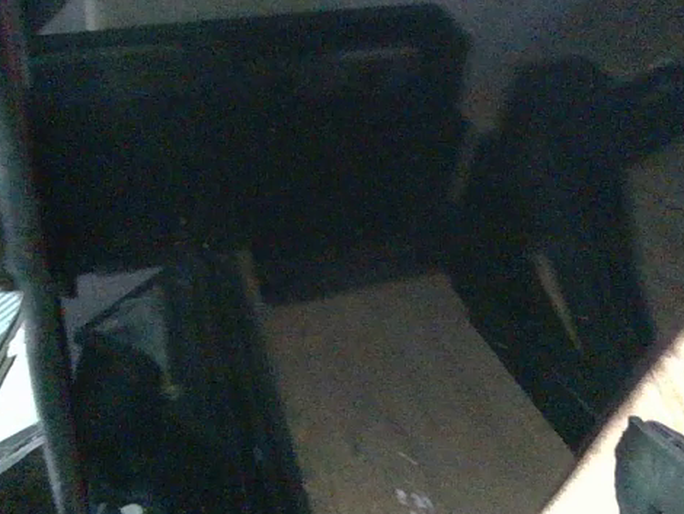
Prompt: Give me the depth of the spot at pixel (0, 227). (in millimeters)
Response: About 46 mm.

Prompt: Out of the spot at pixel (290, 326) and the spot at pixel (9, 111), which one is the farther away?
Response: The spot at pixel (290, 326).

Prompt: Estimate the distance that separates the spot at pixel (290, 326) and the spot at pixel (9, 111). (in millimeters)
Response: About 44 mm.

